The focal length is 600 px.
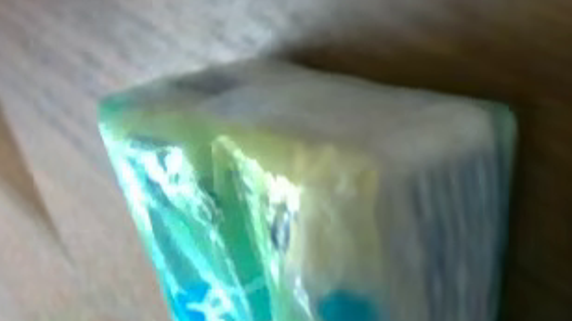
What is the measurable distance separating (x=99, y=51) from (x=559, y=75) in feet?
0.315

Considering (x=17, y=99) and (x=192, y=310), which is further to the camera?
(x=17, y=99)

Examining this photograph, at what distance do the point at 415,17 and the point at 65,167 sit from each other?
118 millimetres

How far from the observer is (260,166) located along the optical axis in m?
0.069

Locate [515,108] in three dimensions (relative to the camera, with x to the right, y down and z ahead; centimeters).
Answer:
(2.7, -0.6, 6.8)

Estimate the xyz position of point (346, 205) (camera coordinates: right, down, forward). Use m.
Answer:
(0.006, 0.005, 0.061)

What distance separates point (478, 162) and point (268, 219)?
0.080ft

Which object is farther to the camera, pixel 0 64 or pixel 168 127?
pixel 0 64

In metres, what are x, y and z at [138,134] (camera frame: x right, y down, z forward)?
(-0.019, -0.003, 0.086)

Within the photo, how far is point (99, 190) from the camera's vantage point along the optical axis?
156mm

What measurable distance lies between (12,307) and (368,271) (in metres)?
0.234

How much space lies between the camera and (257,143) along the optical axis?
71 mm

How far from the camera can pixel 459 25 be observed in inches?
2.74

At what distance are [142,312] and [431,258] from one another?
0.120 metres

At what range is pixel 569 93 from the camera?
0.062m

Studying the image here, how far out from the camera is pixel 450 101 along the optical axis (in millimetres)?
72

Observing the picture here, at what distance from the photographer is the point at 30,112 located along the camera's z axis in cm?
16.8

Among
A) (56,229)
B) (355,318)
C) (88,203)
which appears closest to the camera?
(355,318)

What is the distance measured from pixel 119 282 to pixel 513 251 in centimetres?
12.4

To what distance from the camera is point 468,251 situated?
68 mm

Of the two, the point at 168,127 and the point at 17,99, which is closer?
the point at 168,127

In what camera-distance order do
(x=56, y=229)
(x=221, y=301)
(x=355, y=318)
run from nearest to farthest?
(x=355, y=318) → (x=221, y=301) → (x=56, y=229)

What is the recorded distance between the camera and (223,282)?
8.5 cm
